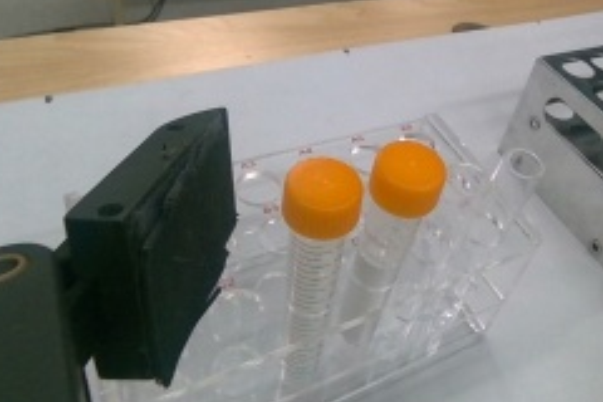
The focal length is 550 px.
camera to the orange cap @ 325,187 distance pls
(in millimetres) No need to be exact. Number only.
=> 140
open gripper how much for the orange cap @ 325,187? (in millimetres) No need to be exact. Number only.
=> 20
